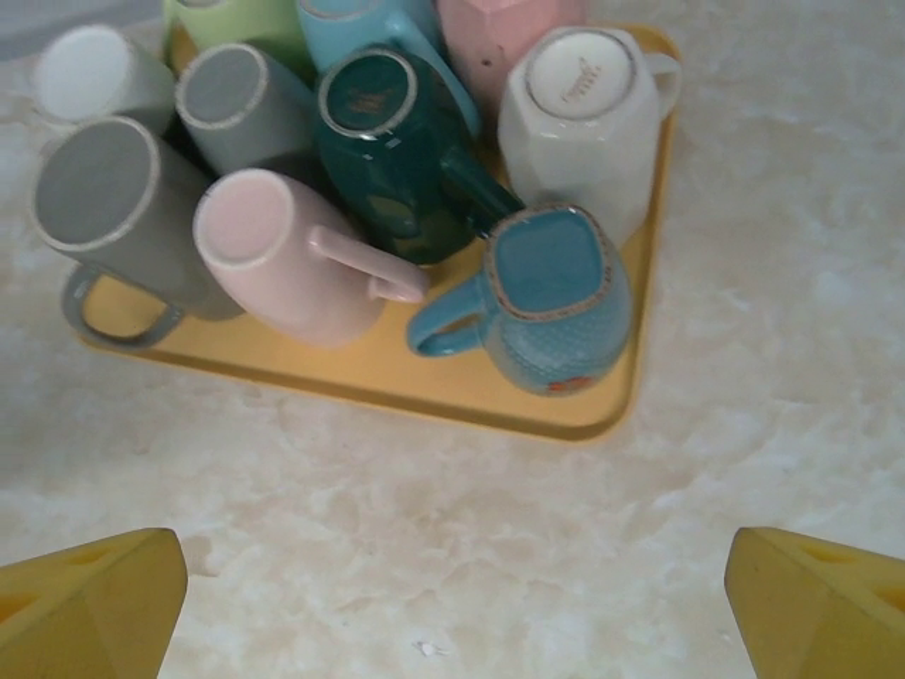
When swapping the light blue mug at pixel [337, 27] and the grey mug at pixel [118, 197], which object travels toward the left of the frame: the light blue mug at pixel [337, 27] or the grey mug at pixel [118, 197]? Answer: the light blue mug
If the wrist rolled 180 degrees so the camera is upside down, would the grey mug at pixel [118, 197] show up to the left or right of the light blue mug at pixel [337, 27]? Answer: right
